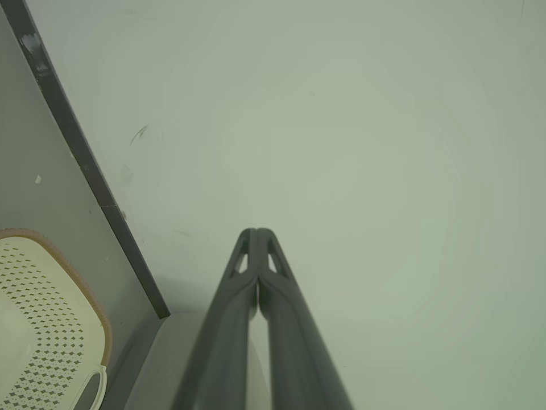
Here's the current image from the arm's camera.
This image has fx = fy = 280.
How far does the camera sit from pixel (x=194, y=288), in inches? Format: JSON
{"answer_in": 30.5}
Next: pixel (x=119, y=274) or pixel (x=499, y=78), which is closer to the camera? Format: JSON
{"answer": "pixel (x=499, y=78)"}
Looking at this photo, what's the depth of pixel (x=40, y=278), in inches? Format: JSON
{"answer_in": 15.1}
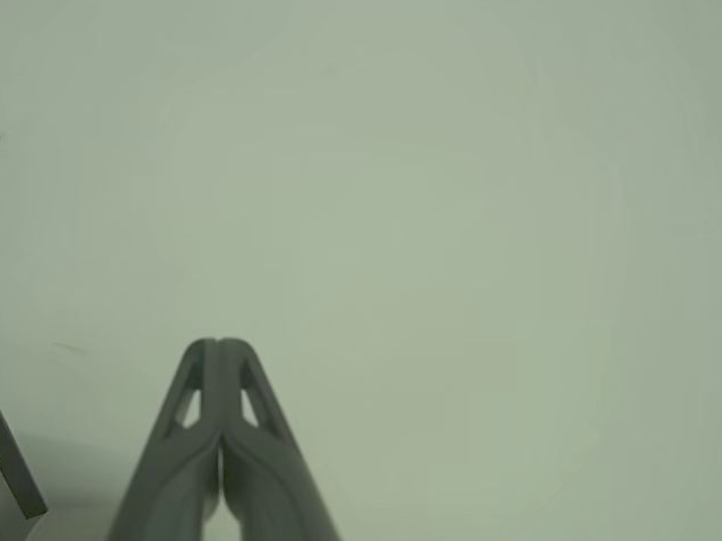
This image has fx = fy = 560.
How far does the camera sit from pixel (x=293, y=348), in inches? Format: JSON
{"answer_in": 25.1}
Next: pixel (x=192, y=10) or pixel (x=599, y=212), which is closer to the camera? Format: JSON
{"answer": "pixel (x=192, y=10)"}
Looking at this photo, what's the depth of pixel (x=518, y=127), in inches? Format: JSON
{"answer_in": 20.8}
